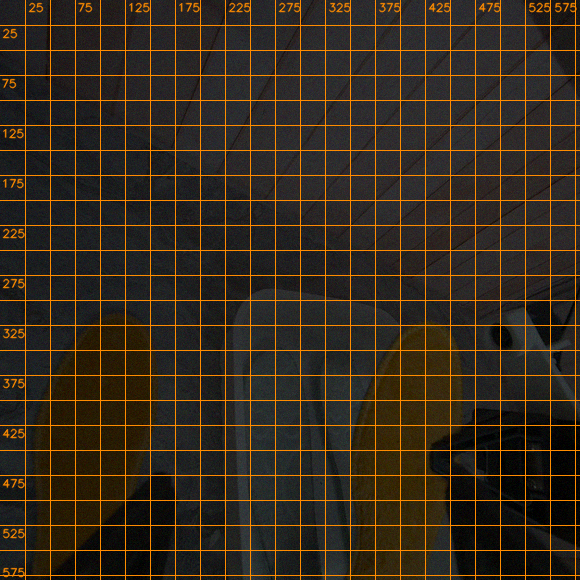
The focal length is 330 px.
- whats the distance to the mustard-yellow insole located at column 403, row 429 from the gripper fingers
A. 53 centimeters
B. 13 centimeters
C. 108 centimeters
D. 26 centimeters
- B. 13 centimeters
